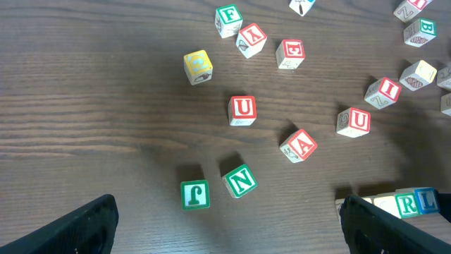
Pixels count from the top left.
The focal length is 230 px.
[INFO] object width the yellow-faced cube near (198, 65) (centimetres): 3.5
